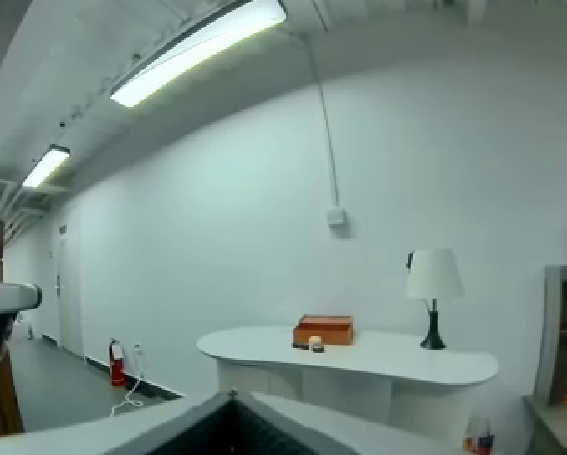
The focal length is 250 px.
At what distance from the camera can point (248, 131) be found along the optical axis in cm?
167.8

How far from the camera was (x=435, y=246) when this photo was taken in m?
1.162

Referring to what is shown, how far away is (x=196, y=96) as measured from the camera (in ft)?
6.393

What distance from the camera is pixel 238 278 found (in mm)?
1546

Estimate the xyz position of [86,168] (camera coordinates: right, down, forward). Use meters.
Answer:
(-2.504, -0.864, 2.667)

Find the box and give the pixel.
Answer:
(323, 330)

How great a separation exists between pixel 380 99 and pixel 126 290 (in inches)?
97.04

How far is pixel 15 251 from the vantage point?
10.698ft

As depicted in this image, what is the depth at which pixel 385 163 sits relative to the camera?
4.301 feet

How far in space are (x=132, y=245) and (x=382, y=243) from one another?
200.4 centimetres

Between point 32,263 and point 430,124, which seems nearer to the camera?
point 430,124

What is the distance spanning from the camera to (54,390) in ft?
4.723

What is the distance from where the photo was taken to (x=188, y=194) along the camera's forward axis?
1.817m

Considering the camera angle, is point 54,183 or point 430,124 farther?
point 54,183

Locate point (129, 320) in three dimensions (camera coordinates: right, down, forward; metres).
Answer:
(-1.405, 0.838, 1.935)

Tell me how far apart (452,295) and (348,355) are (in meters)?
0.426

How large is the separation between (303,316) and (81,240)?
2.895 meters

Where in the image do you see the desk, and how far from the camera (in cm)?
(370, 357), 82.3 cm
